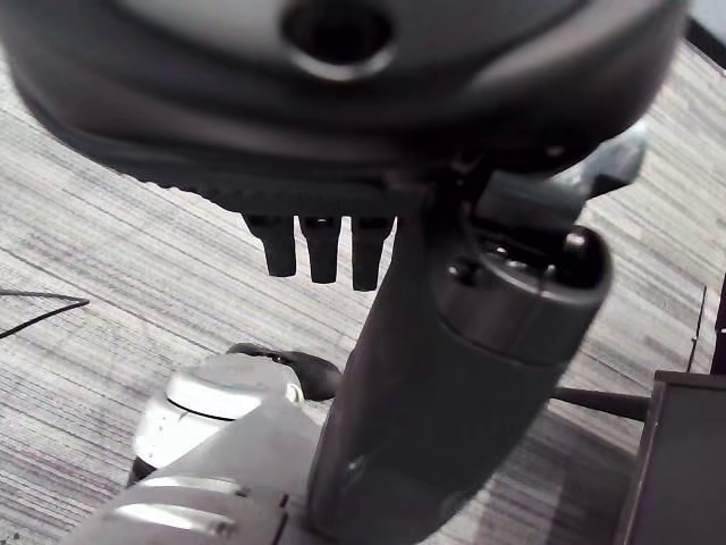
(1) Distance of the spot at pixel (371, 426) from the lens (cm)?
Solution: 9.2 centimeters.
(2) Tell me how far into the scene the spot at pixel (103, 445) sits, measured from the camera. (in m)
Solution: 0.523 meters.
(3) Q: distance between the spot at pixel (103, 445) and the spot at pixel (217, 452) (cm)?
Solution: 52.3 centimeters.
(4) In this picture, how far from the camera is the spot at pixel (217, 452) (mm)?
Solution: 158 millimeters.
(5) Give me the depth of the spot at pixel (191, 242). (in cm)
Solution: 59.1 centimeters.
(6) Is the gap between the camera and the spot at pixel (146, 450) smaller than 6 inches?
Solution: No.
